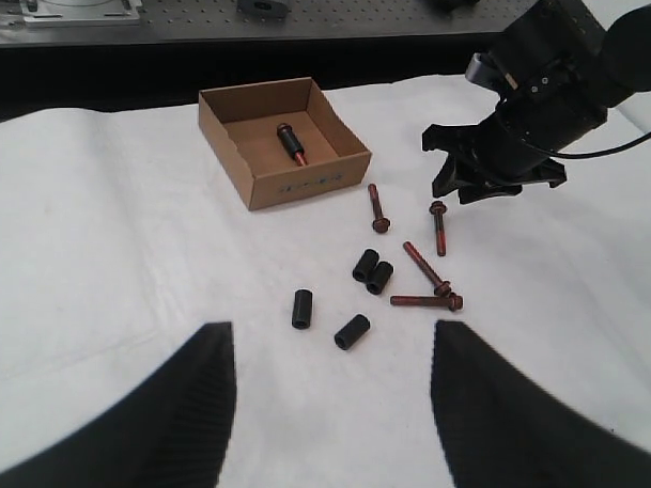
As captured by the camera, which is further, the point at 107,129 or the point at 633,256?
the point at 633,256

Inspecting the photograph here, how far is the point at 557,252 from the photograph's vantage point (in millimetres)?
653

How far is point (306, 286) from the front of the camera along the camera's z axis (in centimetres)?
53.7

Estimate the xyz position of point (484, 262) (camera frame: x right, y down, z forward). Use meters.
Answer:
(0.185, 0.021, 0.616)

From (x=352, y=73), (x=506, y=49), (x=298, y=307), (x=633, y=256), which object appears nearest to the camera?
(x=506, y=49)

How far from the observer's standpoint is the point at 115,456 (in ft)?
0.23

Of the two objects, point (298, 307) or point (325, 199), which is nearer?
point (298, 307)

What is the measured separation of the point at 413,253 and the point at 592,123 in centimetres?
22.8

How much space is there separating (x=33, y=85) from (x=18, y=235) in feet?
0.74

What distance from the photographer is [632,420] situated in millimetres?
528

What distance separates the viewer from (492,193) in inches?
20.31

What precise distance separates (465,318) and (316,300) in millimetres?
159

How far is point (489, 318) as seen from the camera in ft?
1.85

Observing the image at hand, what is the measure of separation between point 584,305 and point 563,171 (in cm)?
17.4

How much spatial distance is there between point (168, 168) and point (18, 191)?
14.7 cm

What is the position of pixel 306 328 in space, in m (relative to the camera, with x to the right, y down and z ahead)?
(-0.018, 0.080, 0.505)

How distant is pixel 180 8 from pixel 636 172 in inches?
27.68

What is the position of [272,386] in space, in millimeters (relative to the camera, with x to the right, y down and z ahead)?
(-46, 123, 464)

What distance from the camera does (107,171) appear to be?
0.57m

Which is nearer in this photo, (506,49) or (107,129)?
(506,49)

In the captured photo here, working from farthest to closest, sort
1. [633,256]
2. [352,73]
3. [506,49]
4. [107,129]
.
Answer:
[352,73] → [633,256] → [107,129] → [506,49]

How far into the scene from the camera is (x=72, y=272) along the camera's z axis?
0.49m

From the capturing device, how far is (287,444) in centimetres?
43.7
